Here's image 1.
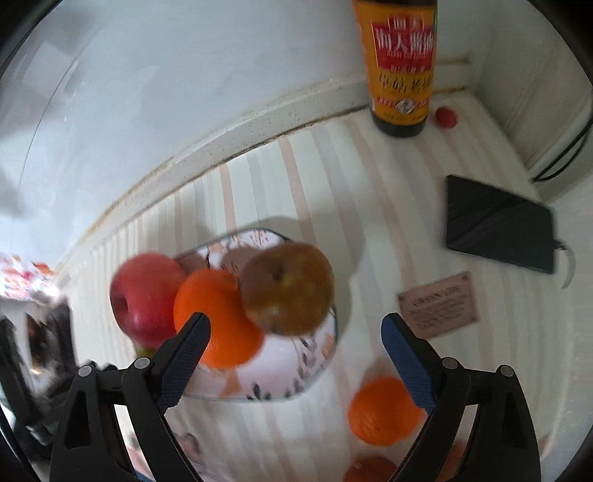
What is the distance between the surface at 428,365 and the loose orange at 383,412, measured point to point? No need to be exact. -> 94 mm.
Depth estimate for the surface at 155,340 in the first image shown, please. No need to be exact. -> 164 mm.
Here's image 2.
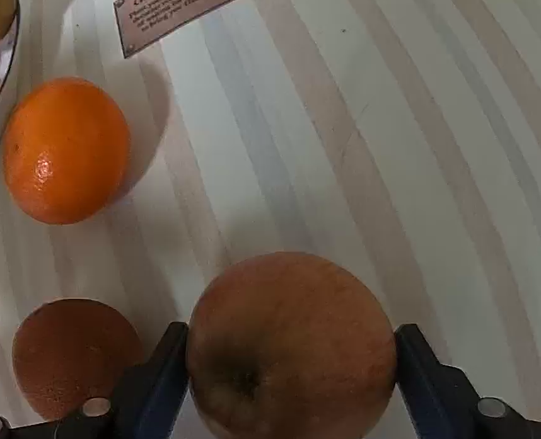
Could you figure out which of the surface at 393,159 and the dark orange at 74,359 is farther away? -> The surface at 393,159.
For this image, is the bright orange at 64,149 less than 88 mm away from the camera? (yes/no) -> No.
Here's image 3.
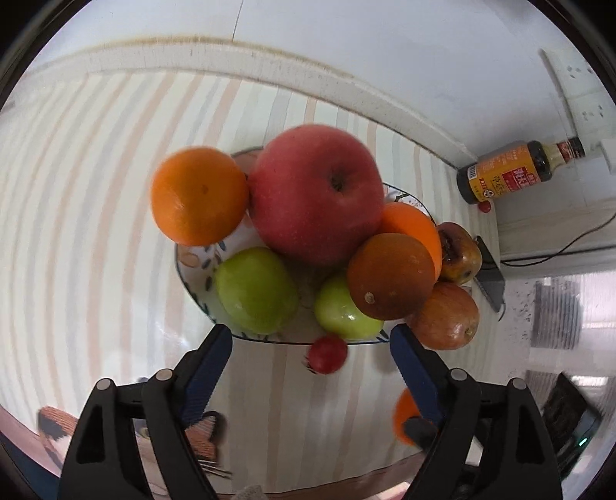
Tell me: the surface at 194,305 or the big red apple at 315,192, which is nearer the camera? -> The big red apple at 315,192.
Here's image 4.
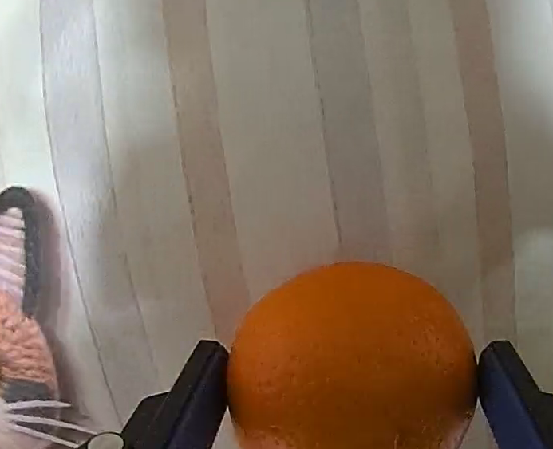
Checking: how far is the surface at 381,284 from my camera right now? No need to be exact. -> 100 mm.
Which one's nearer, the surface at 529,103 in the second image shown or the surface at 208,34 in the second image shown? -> The surface at 529,103 in the second image shown.
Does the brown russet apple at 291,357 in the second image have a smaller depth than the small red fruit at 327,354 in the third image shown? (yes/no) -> Yes.
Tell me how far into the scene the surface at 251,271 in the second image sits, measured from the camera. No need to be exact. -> 100 mm.
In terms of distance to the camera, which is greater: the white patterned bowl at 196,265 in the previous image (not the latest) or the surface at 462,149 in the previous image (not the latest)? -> The surface at 462,149 in the previous image (not the latest).
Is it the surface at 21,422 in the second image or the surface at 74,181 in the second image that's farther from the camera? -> The surface at 21,422 in the second image.
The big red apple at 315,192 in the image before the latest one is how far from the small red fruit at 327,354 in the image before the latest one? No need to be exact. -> 107 mm.
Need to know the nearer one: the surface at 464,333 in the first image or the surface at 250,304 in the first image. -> The surface at 250,304 in the first image.
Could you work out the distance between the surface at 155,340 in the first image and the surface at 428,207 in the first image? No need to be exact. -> 271 mm.
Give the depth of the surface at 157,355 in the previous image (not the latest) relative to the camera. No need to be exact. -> 156 mm.
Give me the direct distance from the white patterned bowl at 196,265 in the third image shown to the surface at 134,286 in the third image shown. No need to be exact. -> 64 mm.
